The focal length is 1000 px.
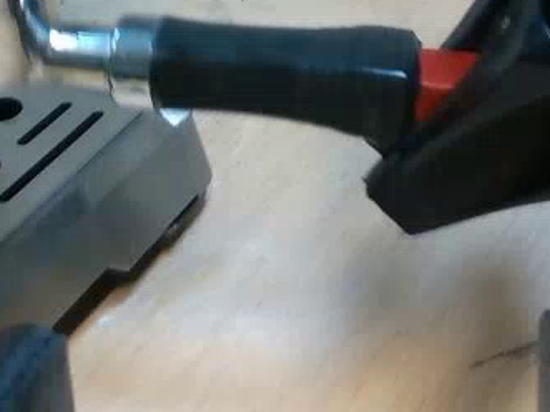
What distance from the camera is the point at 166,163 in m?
0.415

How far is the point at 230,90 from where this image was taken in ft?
0.871

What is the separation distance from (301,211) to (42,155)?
0.124 meters

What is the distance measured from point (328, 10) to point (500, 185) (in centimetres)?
37.3

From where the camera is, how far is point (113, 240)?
391 millimetres

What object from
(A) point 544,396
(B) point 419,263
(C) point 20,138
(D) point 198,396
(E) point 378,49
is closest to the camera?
(A) point 544,396

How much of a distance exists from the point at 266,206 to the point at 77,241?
0.113m

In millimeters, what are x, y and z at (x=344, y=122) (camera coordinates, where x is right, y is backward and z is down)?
(18, -265, -22)

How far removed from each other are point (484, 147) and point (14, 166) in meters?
0.205

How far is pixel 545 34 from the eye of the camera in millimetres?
222

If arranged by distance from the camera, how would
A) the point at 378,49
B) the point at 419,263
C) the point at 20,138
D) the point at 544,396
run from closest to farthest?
the point at 544,396, the point at 378,49, the point at 20,138, the point at 419,263

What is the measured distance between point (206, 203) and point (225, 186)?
15 mm

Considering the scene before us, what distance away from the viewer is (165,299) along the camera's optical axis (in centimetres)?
41.2

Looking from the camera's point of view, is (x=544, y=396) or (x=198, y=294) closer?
(x=544, y=396)

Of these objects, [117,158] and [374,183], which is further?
[117,158]

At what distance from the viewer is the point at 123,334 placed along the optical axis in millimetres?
397

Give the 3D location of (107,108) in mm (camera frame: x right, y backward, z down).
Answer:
(-70, -417, -40)

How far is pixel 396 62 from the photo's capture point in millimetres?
257

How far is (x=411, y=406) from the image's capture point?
369mm

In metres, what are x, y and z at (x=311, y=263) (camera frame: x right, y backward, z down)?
(0.016, -0.430, 0.024)

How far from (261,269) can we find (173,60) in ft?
0.579

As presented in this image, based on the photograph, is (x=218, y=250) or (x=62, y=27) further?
(x=218, y=250)

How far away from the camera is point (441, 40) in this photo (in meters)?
0.581
